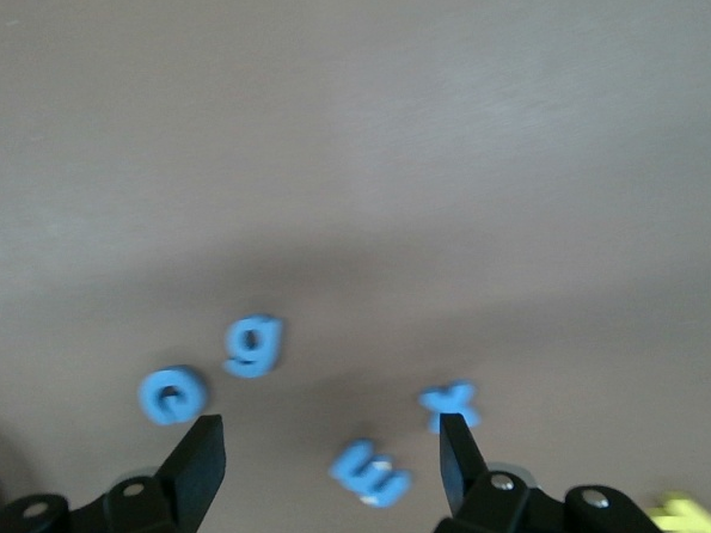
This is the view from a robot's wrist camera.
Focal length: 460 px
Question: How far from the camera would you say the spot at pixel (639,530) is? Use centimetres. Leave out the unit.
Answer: 9.1

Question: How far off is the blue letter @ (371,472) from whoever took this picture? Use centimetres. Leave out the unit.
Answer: 25.0

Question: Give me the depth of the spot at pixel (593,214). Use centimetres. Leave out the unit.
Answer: 22.7

